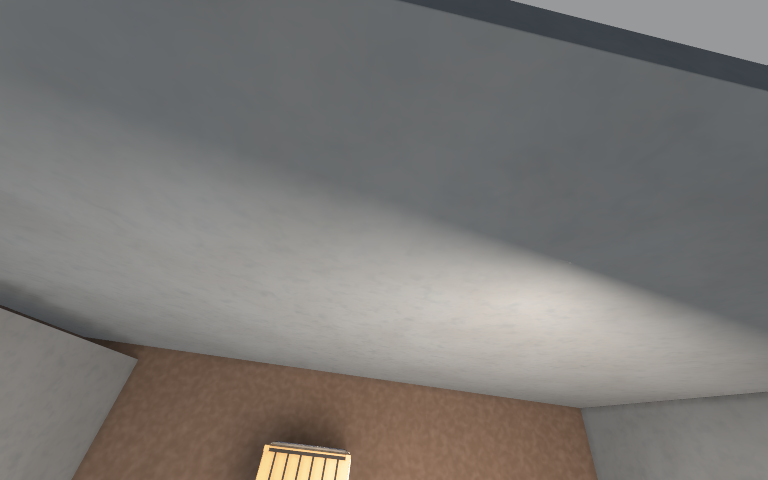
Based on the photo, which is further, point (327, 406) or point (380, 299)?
point (327, 406)

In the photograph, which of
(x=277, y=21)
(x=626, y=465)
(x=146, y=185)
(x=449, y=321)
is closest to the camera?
(x=277, y=21)

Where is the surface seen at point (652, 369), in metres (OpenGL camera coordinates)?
(1.238, -0.597, -1.322)

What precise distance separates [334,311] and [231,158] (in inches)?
29.54

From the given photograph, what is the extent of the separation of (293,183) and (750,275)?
1.026m

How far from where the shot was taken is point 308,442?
6.717 ft

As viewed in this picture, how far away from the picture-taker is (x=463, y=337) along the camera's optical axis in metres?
1.228

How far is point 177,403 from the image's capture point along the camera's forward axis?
2048 millimetres

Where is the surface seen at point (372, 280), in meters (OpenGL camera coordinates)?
(-0.035, -0.123, -0.870)

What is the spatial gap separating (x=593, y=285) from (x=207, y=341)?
2.077 m

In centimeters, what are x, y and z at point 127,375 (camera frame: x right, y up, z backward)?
(-185.3, -97.9, -207.0)

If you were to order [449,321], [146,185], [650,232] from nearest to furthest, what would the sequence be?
[650,232]
[146,185]
[449,321]

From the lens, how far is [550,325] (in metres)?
1.015

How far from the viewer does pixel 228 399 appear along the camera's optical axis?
2.109m

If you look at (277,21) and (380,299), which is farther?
(380,299)

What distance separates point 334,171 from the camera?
0.521 meters

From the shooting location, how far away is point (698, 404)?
1684mm

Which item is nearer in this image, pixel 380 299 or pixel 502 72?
pixel 502 72

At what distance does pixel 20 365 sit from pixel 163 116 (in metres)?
1.827

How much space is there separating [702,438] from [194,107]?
277.3cm

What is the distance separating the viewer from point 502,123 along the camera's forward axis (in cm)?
41.1

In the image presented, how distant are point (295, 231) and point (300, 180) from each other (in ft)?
0.595

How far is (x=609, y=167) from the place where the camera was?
453mm
